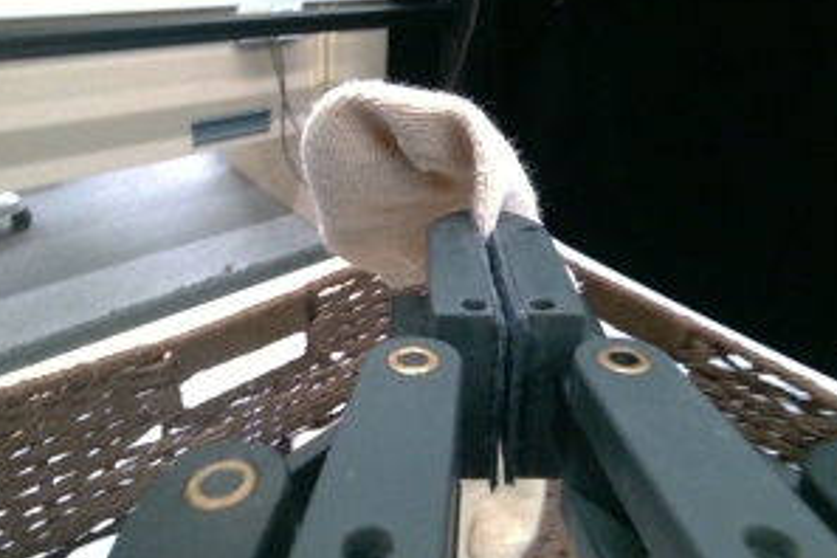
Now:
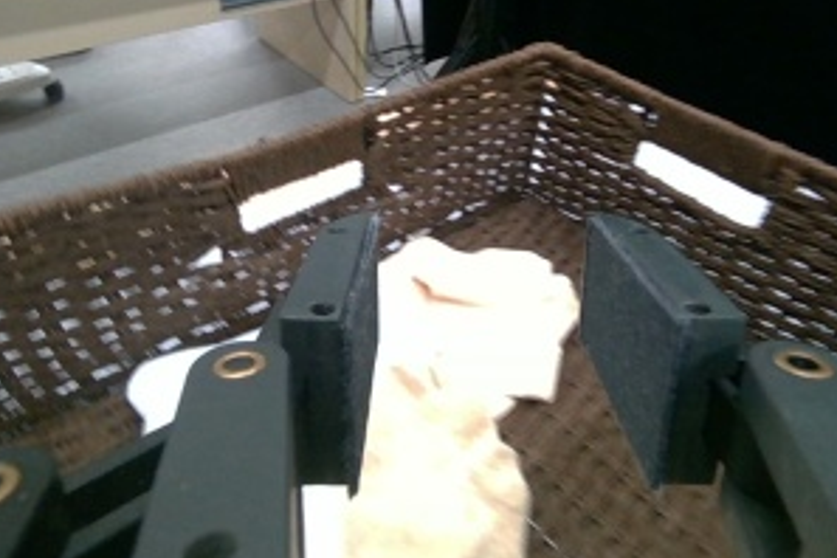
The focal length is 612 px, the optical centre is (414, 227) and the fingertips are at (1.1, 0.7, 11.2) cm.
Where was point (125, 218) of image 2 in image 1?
[64, 405]
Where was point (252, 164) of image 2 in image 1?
[195, 345]
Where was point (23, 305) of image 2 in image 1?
out of view
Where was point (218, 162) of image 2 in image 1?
[160, 345]
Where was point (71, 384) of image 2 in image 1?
out of view
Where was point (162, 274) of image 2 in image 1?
[99, 457]
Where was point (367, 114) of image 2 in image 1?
[309, 291]
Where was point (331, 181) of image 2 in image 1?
[274, 353]
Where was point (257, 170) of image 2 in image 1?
[200, 350]
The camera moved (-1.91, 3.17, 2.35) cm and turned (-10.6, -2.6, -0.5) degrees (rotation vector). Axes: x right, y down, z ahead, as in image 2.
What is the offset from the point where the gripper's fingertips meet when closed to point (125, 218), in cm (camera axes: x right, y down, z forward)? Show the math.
In image 1: (64, 405)
Lens distortion: small
Corrected for the turn = (64, 405) rotated by (10.6, 2.6, 0.5) degrees = (110, 282)
Disparity in y = 282 − 218 = 64 px
Pixels from centre = 282 − 227 = 55 px
Depth = (focal length × move down − pixels from centre × move ahead) / disparity = (612 × 3.17 − 55 × 2.35) / 64 = (1940.04 − 129.25) / 64 = 1810.79 / 64 = 28.3 cm
Right of the camera = (x − centre x) × depth / focal length = (125 − 414) × 28.3 / 612 = -13.4 cm
Down from the camera = (y − centre y) × depth / focal length = (218 − 227) × 28.3 / 612 = -0.4 cm
From the fingertips = (right, down, depth) − fingertips = (-13.4, -0.4, 28.3) − (1.1, 0.7, 11.2) = (-14.5, -1.1, 17.1) cm
Would the fingertips close on that exact spot? no
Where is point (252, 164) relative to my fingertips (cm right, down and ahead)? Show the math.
In image 1: (195, 345)
Lens distortion: small
Corrected for the turn = (195, 345) rotated by (10.6, 2.6, 0.5) degrees = (229, 228)
Disparity in y = 228 − 164 = 64 px
Pixels from centre = 228 − 227 = 1 px
Depth = (focal length × move down − pixels from centre × move ahead) / disparity = (612 × 3.17 − 1 × 2.35) / 64 = (1940.04 − 2.35) / 64 = 1937.69 / 64 = 30.3 cm
Right of the camera = (x − centre x) × depth / focal length = (252 − 414) × 30.3 / 612 = -8.0 cm
Down from the camera = (y − centre y) × depth / focal length = (164 − 227) × 30.3 / 612 = -3.1 cm
From the fingertips = (right, down, depth) − fingertips = (-8.0, -3.1, 30.3) − (1.1, 0.7, 11.2) = (-9.1, -3.8, 19.1) cm
Would the fingertips close on that exact spot? no
